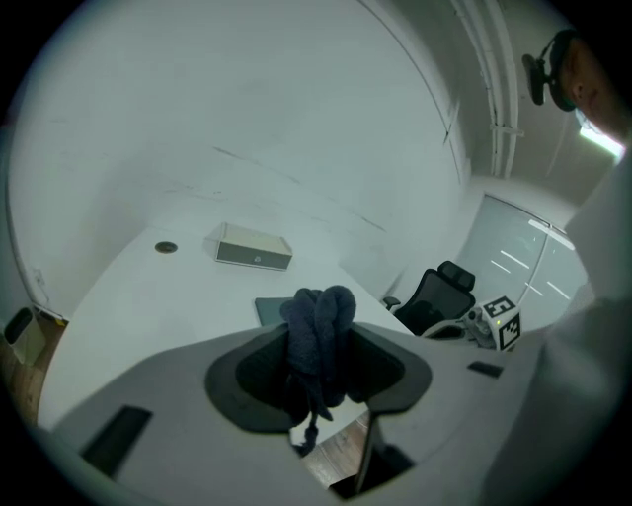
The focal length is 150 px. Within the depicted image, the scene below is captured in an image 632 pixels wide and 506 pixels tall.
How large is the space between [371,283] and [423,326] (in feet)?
1.807

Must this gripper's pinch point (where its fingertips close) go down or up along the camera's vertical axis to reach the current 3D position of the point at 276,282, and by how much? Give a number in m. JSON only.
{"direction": "down", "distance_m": 0.030}

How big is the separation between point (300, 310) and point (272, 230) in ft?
1.543

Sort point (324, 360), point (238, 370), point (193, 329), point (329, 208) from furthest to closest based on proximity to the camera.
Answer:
point (329, 208) > point (193, 329) > point (324, 360) > point (238, 370)

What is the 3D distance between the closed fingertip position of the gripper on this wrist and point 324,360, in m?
0.029

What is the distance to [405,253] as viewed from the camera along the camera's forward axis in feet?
3.661

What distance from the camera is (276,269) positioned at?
18.62 inches

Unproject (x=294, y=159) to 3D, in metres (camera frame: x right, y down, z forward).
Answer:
(-0.072, -0.309, 0.441)

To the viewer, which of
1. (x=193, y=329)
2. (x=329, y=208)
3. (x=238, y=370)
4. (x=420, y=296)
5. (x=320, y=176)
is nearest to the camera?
(x=238, y=370)

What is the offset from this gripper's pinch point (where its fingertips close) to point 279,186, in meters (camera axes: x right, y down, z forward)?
(-0.130, -0.277, 0.355)

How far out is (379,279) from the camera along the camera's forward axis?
1.117 meters

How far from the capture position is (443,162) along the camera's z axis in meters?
0.826

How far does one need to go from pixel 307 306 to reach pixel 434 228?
159.7cm

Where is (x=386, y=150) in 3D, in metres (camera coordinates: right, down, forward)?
(0.325, -0.478, 0.576)

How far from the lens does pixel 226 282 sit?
313 mm

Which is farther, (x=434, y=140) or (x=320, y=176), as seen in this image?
(x=434, y=140)

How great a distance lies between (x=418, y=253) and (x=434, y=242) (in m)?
0.347

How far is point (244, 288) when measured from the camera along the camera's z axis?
327 mm

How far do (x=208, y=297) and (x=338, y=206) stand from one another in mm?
555

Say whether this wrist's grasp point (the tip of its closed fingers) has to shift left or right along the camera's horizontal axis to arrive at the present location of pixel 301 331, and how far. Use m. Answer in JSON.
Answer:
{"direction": "left", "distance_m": 0.018}

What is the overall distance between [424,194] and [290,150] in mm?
943

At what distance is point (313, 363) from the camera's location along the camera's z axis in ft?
0.291

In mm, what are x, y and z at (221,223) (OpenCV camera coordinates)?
(-301, -94, 423)

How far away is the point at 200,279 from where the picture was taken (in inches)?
10.78

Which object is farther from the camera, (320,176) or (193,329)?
(320,176)

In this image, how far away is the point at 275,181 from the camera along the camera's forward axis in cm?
44.9

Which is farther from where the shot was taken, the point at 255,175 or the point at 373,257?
the point at 373,257
